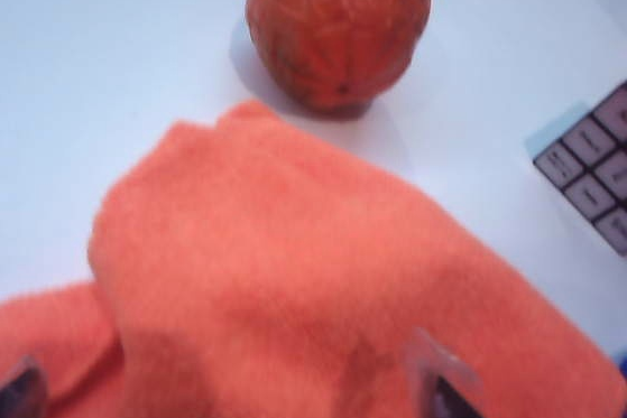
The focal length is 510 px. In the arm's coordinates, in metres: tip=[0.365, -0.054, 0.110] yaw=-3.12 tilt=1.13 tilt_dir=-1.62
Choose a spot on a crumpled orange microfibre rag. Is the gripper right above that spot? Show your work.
Crumpled orange microfibre rag: at (334, 328)
Spot straight below the gripper: (219, 408)
Gap right in the image: about 0.027 m
Gap up in the image: about 0.020 m
Image right, in the arm's axes = (cos(yaw), sin(yaw)) = (cos(-3.12), sin(-3.12)) = (-1.000, -0.022)
Image up, in the arm's axes = (-sin(yaw), cos(yaw)) = (0.022, -1.000)
Move = gap right * image right + gap up * image up = 0.027 * (-1.000, -0.022) + 0.020 * (0.022, -1.000) = (-0.027, -0.021) m
New position = tip + move = (0.365, -0.054) + (-0.027, -0.021) = (0.338, -0.075) m
Length of the move = sqrt((-0.027)^2 + (-0.021)^2) = 0.034 m
Lined up (within 0.02 m)? 0.034 >= 0.02, so no
